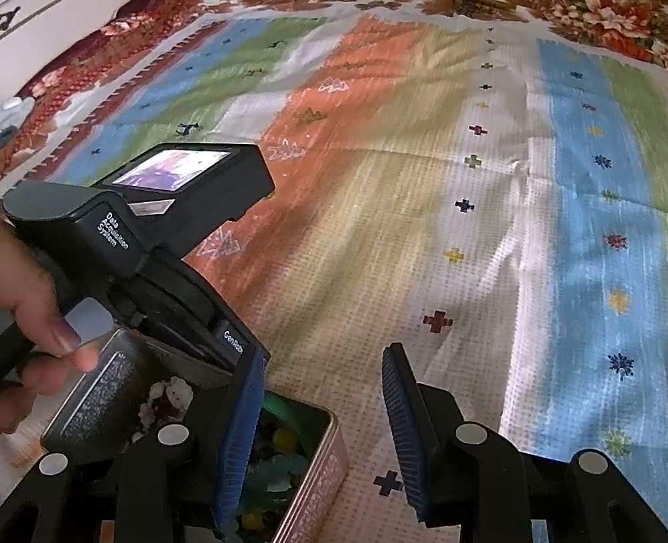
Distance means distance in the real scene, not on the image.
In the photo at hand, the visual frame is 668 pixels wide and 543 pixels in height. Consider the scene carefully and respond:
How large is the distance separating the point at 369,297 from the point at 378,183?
0.123m

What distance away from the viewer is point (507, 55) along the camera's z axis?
0.511m

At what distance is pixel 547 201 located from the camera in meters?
0.326

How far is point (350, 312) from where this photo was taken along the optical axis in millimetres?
285

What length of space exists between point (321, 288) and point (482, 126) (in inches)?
10.12

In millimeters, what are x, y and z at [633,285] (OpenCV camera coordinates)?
(243, 13, 268)

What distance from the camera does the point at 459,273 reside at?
29.5 centimetres

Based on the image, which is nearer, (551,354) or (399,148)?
(551,354)

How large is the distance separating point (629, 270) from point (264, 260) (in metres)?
0.304

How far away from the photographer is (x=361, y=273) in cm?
30.5

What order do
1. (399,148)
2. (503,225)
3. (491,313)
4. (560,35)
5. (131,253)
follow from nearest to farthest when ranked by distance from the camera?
(131,253) → (491,313) → (503,225) → (399,148) → (560,35)

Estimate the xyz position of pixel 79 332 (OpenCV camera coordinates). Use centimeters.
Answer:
(-9.6, 2.3, 13.1)

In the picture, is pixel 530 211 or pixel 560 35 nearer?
pixel 530 211

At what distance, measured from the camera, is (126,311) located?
138 millimetres

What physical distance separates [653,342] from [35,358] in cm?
37.0

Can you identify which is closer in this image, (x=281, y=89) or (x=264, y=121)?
(x=264, y=121)

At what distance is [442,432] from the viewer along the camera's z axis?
0.083m

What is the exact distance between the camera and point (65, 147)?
503 millimetres

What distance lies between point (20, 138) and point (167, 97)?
314 millimetres

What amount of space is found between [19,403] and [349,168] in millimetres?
335

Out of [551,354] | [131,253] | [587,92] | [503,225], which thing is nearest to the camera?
[131,253]

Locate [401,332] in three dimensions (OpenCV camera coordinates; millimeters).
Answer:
(45, 41, 272)

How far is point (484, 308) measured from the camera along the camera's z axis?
274 mm
